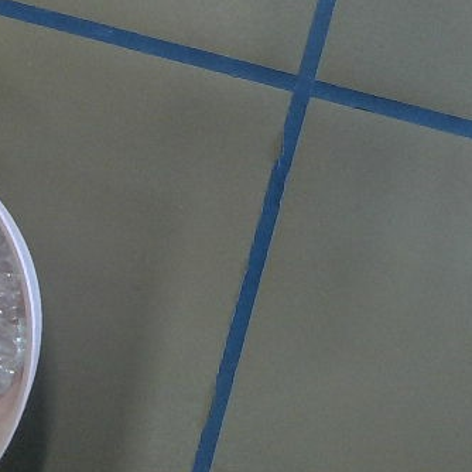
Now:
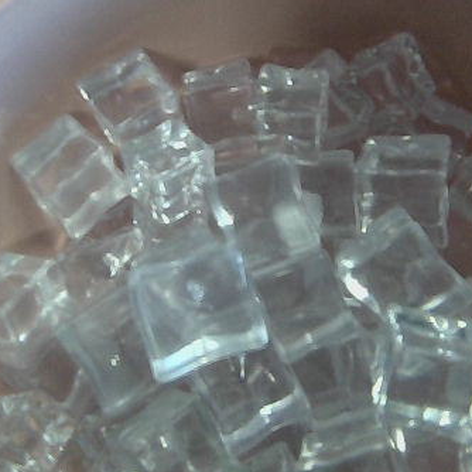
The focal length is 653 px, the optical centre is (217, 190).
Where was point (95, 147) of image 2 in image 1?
out of view
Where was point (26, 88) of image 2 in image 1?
out of view
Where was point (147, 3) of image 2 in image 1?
out of view
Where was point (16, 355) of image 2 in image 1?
out of view
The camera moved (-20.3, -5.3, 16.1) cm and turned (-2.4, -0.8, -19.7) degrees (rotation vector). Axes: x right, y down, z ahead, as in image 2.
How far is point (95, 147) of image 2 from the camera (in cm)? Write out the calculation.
In image 1: out of view, so can't triangulate
Depth by eye ≈ 17.6 cm
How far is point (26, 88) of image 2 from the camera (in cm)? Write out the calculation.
In image 1: out of view, so can't triangulate
Depth by eye ≈ 15.9 cm
